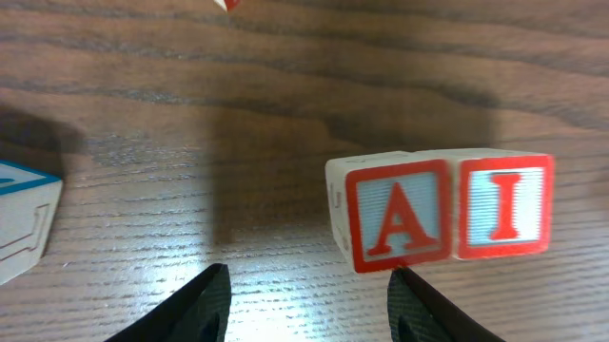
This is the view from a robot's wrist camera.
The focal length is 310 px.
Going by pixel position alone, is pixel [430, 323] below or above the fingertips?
Below
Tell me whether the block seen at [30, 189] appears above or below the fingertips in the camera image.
Above
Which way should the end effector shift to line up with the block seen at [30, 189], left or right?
Left
